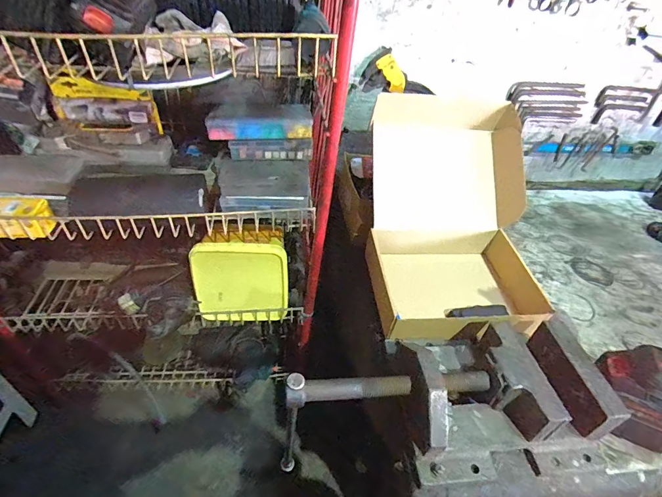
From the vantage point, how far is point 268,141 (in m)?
0.702

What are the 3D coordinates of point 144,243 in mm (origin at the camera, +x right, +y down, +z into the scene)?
(-463, -12, 913)

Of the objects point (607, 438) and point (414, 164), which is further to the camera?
point (414, 164)

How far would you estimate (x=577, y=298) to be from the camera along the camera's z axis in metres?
0.720

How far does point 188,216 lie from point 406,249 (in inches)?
15.95

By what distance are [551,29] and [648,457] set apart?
2.523 ft

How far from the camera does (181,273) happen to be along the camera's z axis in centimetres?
80.0

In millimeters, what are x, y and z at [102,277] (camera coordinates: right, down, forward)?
(-571, 73, 916)

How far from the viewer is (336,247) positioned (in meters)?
0.953

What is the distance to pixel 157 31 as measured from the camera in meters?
0.544

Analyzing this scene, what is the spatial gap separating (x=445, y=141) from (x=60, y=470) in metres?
1.171

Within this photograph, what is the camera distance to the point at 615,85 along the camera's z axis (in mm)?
846

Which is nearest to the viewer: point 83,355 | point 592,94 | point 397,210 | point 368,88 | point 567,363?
point 567,363

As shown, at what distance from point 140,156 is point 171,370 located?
64.6cm

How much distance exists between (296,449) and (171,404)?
1.260 ft

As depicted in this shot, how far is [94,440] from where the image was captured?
0.950 m

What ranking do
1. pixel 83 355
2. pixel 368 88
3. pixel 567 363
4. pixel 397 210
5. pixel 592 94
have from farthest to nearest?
pixel 83 355 > pixel 592 94 > pixel 368 88 > pixel 397 210 > pixel 567 363

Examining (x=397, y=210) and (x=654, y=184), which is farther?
(x=654, y=184)

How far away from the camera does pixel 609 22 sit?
75.7cm

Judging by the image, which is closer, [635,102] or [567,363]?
[567,363]

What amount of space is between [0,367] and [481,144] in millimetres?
1195

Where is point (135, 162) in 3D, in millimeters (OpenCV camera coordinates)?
(-360, -158, 676)

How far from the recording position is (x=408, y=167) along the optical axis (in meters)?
0.677
